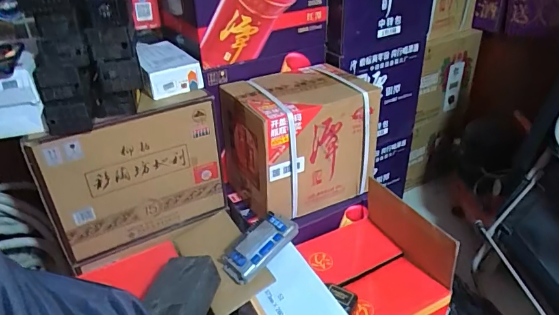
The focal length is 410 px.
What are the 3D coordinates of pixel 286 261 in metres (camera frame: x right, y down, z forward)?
(0.014, 0.218, 0.864)

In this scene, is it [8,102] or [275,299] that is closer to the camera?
[8,102]

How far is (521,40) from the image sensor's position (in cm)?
135.8

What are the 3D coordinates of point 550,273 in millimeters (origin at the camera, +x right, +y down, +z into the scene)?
(588, 250, 896)

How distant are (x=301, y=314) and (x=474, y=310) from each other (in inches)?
24.68

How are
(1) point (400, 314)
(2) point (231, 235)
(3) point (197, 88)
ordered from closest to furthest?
(1) point (400, 314) → (3) point (197, 88) → (2) point (231, 235)

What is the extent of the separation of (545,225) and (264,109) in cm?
68.7

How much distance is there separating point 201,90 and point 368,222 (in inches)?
21.00

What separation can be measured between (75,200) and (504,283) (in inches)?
42.08

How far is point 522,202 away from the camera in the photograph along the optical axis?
0.990m

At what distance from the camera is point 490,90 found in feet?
4.738

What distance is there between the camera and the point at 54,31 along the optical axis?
2.324 ft

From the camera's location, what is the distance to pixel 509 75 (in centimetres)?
139.0

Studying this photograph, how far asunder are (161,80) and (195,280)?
16.61 inches

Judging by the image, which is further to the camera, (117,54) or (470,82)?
(470,82)

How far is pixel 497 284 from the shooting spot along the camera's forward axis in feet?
3.627

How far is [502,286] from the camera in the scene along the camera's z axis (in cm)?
109.6

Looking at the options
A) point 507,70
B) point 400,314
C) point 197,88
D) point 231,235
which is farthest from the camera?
point 507,70

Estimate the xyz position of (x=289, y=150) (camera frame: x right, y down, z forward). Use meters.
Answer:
(0.022, -0.015, 0.887)

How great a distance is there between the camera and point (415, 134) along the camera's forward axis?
4.973ft

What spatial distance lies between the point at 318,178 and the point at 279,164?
5.12 inches

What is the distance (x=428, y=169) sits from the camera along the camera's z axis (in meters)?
1.589

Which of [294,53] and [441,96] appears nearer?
[294,53]
